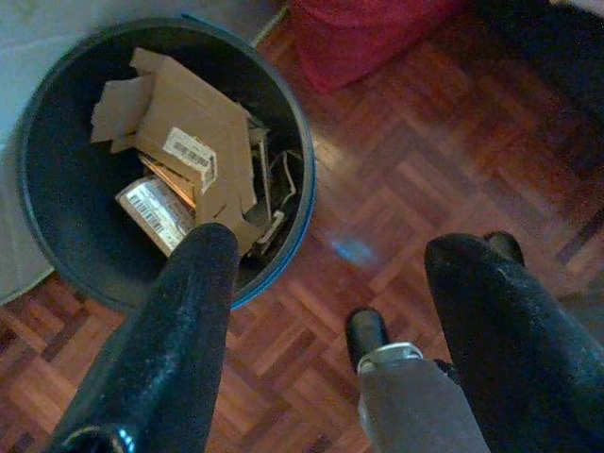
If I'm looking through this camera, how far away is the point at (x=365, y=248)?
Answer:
About 65.0 cm
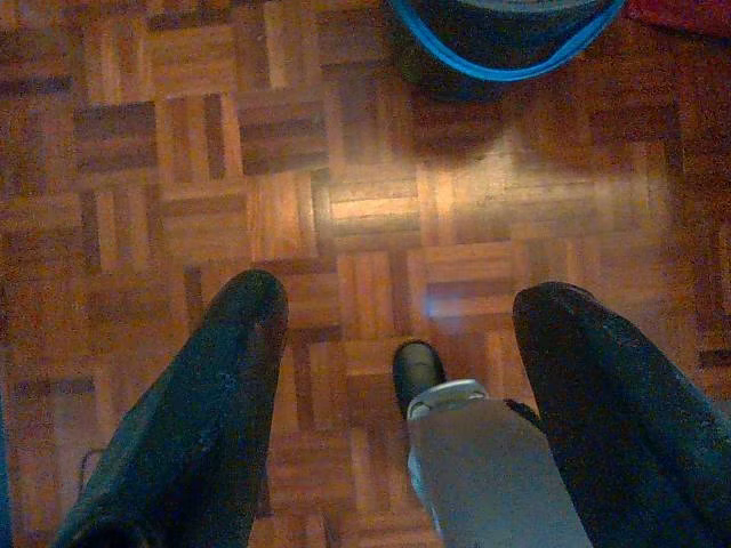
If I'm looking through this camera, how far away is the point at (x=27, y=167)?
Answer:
About 68.5 cm
